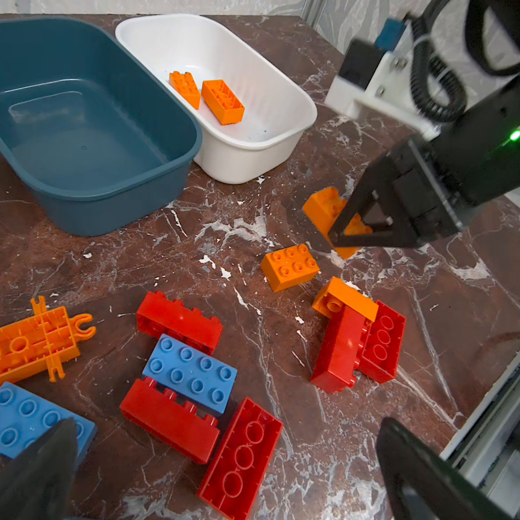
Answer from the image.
Taking error as where the robot ended minus where it should be, in image x increasing rightward: if it should be at the glossy studded orange brick at (291, 268) but ended at the blue brick at (184, 369), is the error positive or negative? -> negative
Ranking the objects by how close they appear to the image's bottom edge, closest first, does the blue brick at (184, 369) rank above the glossy studded orange brick at (291, 268)? -> yes
Suppose something hits the blue brick at (184, 369) on the side opposite the glossy studded orange brick at (291, 268). Does the blue brick at (184, 369) move right or left in the image? -> right
